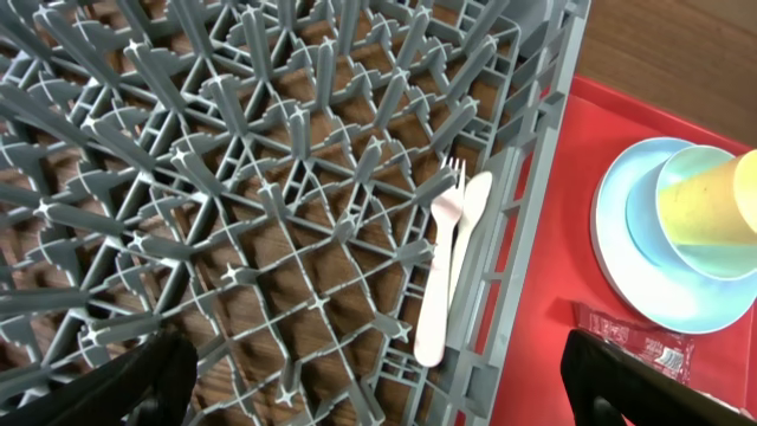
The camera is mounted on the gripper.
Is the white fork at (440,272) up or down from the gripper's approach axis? down
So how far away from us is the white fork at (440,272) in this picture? 0.290 m
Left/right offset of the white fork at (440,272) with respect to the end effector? 0.047 m right
